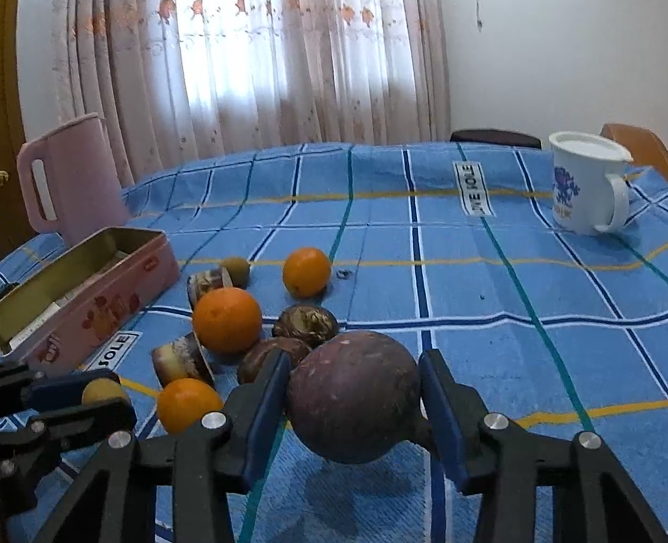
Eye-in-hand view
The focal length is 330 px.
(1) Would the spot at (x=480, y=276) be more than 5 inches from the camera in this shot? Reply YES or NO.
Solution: YES
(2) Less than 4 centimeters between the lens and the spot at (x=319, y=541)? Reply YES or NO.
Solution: NO
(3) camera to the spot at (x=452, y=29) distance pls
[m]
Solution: around 1.888 meters
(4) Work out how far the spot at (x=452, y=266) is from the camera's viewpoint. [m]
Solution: around 0.256 meters
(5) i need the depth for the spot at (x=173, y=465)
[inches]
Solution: around 2.5 inches
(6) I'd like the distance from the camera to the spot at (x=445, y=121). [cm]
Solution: around 218.1 centimeters
